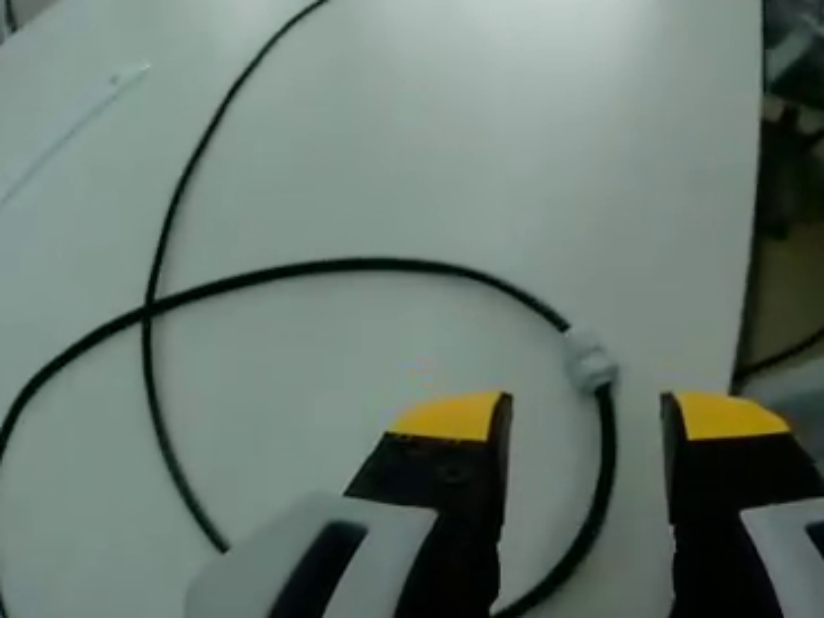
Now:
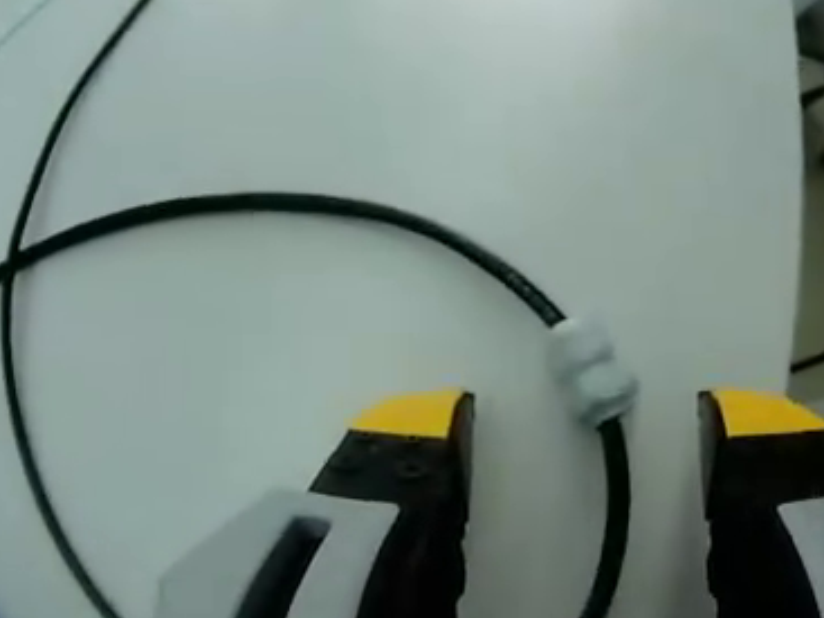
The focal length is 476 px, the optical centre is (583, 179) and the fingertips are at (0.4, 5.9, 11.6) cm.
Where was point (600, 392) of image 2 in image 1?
[594, 368]
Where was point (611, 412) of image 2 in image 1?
[602, 380]
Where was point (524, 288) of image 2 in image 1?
[544, 308]
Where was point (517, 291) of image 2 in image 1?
[539, 310]
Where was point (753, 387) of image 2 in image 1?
[711, 389]
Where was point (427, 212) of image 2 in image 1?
[470, 263]
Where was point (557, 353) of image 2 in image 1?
[566, 350]
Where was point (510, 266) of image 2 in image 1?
[532, 294]
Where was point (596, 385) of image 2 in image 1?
[591, 366]
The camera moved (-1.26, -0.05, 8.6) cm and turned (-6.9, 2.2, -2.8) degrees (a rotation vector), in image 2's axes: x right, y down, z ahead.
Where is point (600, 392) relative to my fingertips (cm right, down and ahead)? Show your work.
Match in image 1: (594, 368)
Lens distortion: small
With the camera's turn undone = (594, 368) rotated by (6.9, -2.2, 2.8) degrees = (568, 304)
Shift in y = 304 - 392 = -88 px
Pixels from centre = 304 - 179 = 125 px
Depth = (focal length * move down - pixels from centre * move ahead) / shift = (476 * (-0.05) - 125 * 8.6) / (-88) = (-23.8 - 1075) / (-88) = -1098.8 / (-88) = 12.5 cm
Right of the camera ≈ 0.5 cm
Down from the camera ≈ 6.0 cm
From the fingertips = (right, down, depth) - fingertips = (0.5, 6.0, 12.5) - (0.4, 5.9, 11.6) = (0.1, 0.1, 0.9) cm
Between the fingers? maybe
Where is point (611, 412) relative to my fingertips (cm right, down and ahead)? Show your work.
Match in image 1: (602, 380)
Lens distortion: significant, but it mostly cancels in the depth
With the camera's turn undone = (602, 380) rotated by (6.9, -2.2, 2.8) degrees = (575, 316)
Shift in y = 316 - 412 = -96 px
Pixels from centre = 316 - 179 = 137 px
Depth = (focal length * move down - pixels from centre * move ahead) / shift = (476 * (-0.05) - 137 * 8.6) / (-96) = (-23.8 - 1178.2) / (-96) = -1202 / (-96) = 12.5 cm
Right of the camera ≈ 0.8 cm
Down from the camera ≈ 6.7 cm
From the fingertips = (right, down, depth) - fingertips = (0.8, 6.7, 12.5) - (0.4, 5.9, 11.6) = (0.4, 0.8, 0.9) cm
Between the fingers? maybe
